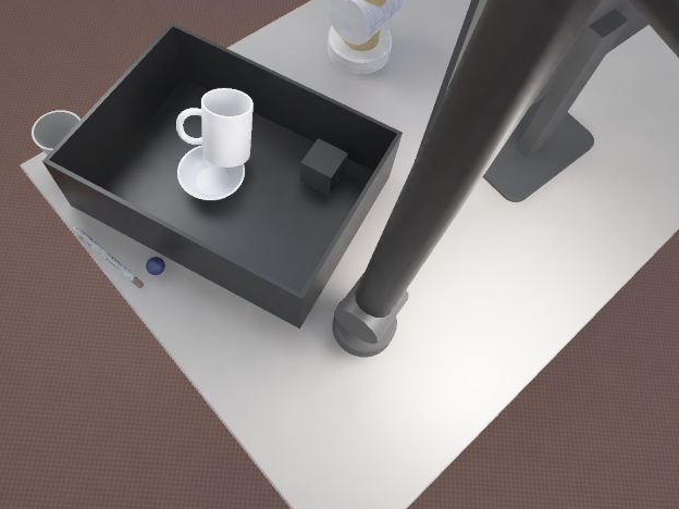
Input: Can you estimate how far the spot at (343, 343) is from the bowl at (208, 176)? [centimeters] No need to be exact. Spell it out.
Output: thirty-five centimetres
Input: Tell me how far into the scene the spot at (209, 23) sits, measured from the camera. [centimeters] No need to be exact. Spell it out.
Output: two hundred thirty centimetres
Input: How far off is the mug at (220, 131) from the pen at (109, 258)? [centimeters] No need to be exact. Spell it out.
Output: twenty-five centimetres
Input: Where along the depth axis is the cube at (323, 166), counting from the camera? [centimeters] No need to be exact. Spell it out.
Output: ninety-one centimetres
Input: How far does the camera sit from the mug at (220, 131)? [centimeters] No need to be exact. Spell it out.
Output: eighty-five centimetres
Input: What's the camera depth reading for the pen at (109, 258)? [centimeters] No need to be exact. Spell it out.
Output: eighty-seven centimetres
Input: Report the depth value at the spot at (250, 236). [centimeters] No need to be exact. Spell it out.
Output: ninety-one centimetres
